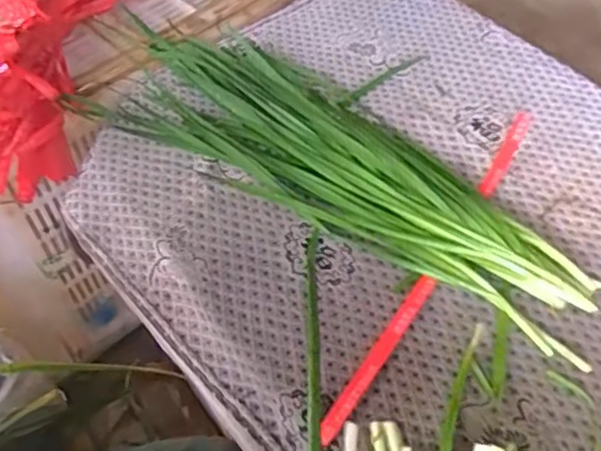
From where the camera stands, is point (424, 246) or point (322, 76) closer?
point (424, 246)

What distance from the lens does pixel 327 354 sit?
0.44 m

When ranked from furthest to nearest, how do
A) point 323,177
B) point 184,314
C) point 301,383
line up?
point 323,177, point 184,314, point 301,383

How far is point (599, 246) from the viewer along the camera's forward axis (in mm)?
514

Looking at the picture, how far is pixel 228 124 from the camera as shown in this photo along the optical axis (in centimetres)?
57.5

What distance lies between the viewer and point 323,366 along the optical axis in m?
0.43

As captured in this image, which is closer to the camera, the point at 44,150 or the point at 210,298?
the point at 210,298

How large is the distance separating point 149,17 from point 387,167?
37.8cm

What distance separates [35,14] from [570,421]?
1.960 ft

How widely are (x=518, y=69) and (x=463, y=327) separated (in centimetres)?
31.5

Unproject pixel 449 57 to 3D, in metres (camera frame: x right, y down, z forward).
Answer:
(0.156, -0.177, 0.660)

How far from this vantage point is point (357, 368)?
1.418 feet

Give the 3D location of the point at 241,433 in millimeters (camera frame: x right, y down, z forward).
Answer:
(-42, 148, 429)

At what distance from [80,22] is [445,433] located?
575 mm

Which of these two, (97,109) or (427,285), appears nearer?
(427,285)

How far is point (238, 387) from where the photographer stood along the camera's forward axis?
1.455ft

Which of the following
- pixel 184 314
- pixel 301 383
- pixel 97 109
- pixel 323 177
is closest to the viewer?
pixel 301 383

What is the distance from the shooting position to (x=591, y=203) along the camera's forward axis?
1.777 ft

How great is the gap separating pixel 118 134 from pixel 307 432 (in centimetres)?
33.2

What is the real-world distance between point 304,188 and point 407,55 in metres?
0.22

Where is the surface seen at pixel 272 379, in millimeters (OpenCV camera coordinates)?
(-20, 110, 430)

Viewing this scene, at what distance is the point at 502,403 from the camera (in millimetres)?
428

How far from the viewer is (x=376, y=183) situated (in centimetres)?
50.8
